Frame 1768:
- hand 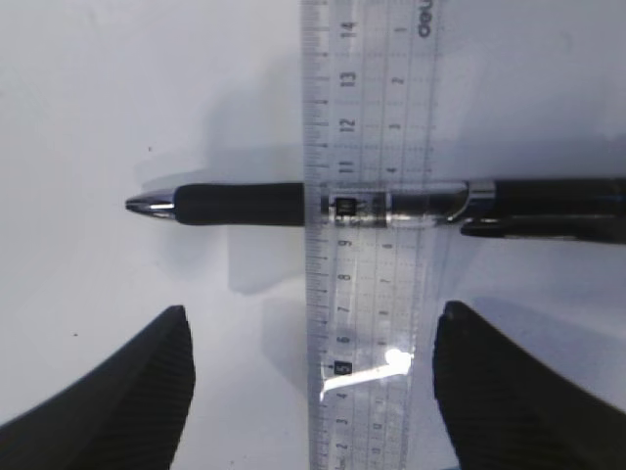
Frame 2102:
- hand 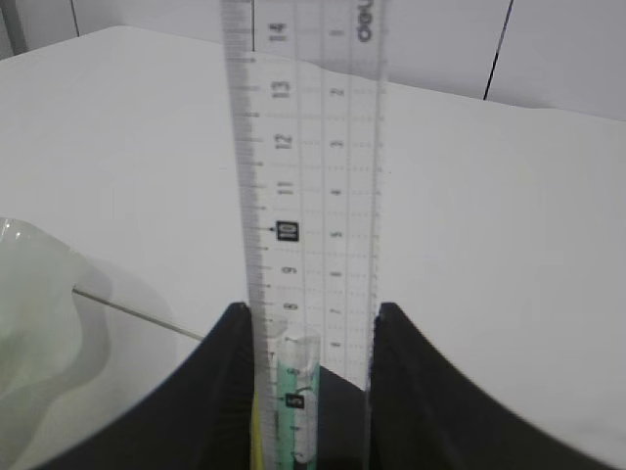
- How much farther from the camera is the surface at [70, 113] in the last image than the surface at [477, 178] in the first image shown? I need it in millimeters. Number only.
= 492
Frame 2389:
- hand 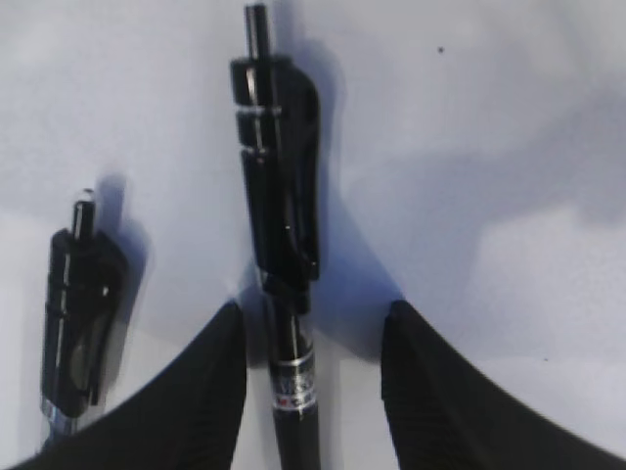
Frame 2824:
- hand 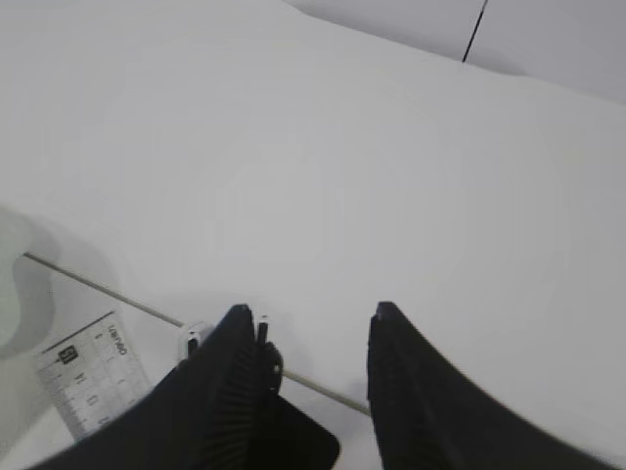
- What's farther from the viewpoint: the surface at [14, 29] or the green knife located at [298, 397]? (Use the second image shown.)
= surface at [14, 29]
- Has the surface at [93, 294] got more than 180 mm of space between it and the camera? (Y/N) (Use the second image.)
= Y
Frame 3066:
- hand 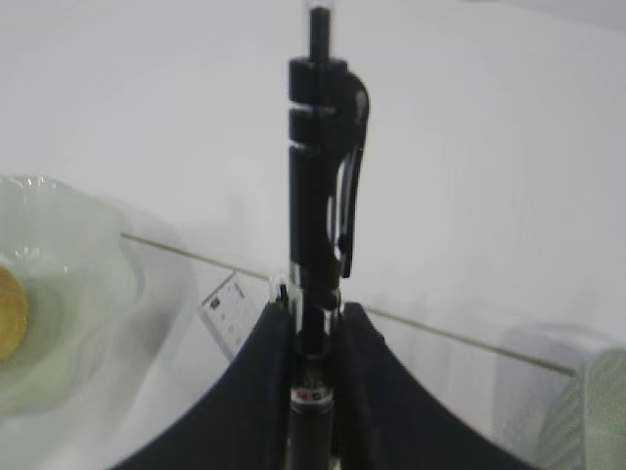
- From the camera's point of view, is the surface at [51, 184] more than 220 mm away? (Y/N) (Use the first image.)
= N
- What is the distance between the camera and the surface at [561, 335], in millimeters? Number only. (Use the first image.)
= 128
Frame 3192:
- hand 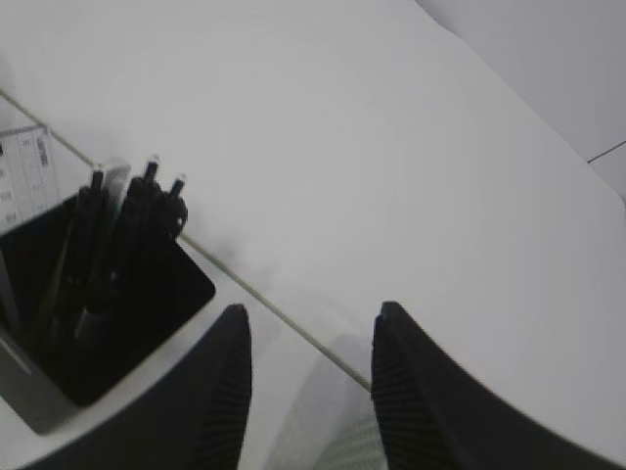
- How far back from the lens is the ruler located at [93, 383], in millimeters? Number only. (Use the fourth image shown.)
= 168
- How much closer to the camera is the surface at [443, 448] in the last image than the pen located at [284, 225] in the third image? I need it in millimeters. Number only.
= 31
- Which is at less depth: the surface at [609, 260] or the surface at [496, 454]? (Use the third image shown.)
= surface at [496, 454]
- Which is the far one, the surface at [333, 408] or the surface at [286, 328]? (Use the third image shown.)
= surface at [333, 408]
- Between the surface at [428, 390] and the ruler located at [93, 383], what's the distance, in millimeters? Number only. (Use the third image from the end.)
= 133
